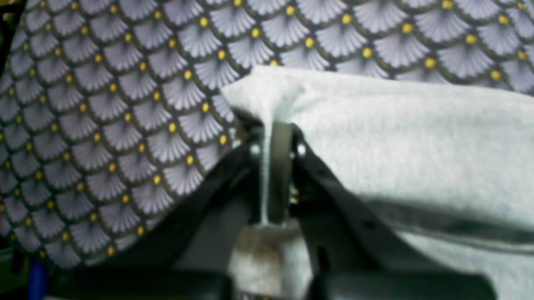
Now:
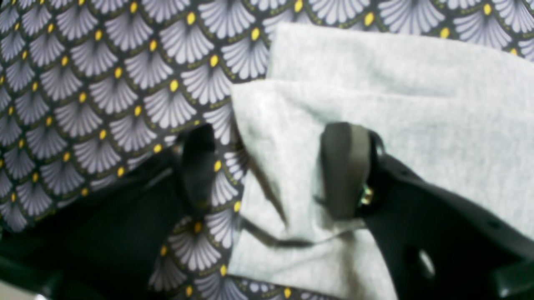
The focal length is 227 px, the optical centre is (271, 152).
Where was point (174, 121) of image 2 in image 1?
[171, 157]
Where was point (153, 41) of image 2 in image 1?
[157, 92]
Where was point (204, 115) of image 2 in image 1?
[197, 151]
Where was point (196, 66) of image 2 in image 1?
[191, 112]
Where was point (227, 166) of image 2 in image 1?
hidden
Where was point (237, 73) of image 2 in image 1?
[224, 117]
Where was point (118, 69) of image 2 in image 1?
[127, 114]
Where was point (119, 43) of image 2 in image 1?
[128, 93]
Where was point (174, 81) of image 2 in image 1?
[172, 124]
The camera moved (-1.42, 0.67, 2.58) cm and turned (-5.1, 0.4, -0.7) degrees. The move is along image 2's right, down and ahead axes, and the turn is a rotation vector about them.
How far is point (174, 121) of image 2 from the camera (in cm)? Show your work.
Match in image 1: (171, 157)
Lens distortion: small
Corrected for the turn = (171, 157) rotated by (5.1, -0.4, 0.7) degrees = (169, 136)
Shift in y = 136 − 121 = 15 px
Pixels from centre = 136 − 152 = -16 px
Depth = (focal length × move down − pixels from centre × move ahead) ÷ shift = (227 × 0.67 − (-16) × 2.58) ÷ 15 = (152.09 − (-41.28)) ÷ 15 = 193.37 ÷ 15 = 12.9 cm
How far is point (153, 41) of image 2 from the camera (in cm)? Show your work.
Match in image 1: (157, 92)
Lens distortion: small
Corrected for the turn = (157, 92) rotated by (5.1, -0.4, 0.7) degrees = (153, 68)
Shift in y = 68 − 41 = 27 px
Pixels from centre = 68 − 152 = -84 px
Depth = (focal length × move down − pixels from centre × move ahead) ÷ shift = (227 × 0.67 − (-84) × 2.58) ÷ 27 = (152.09 − (-216.72)) ÷ 27 = 368.81 ÷ 27 = 13.7 cm
